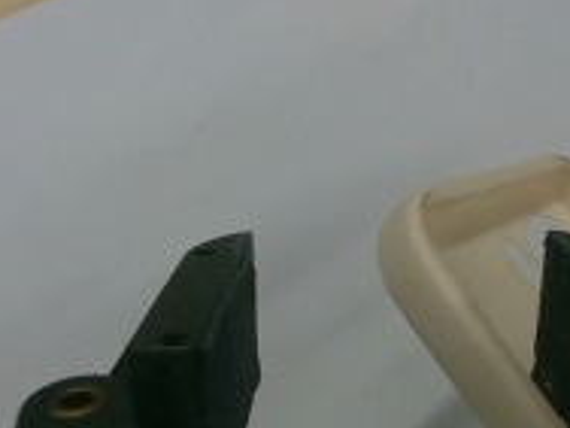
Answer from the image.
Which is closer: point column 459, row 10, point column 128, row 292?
point column 128, row 292
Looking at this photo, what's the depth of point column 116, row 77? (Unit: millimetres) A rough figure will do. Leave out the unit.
275
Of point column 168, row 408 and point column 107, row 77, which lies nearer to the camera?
point column 168, row 408
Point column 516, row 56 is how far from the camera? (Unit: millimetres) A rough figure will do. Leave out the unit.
285
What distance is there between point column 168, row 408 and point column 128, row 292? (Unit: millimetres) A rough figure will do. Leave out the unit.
156
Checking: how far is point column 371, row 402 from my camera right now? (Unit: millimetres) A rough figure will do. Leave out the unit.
204
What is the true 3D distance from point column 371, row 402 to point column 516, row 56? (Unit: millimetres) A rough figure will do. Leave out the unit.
170
